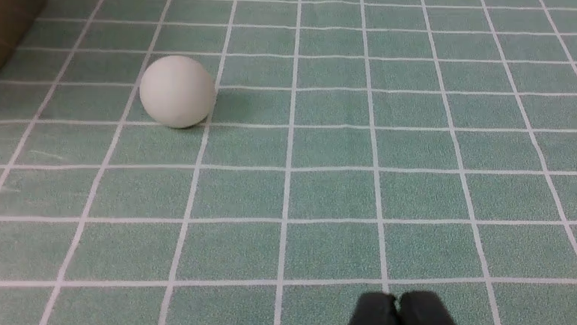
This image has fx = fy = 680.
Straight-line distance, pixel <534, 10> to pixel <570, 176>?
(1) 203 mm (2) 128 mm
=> 1
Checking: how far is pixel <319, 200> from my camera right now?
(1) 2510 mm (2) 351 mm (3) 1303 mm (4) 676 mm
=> 2
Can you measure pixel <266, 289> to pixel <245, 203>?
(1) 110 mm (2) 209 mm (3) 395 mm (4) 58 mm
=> 4
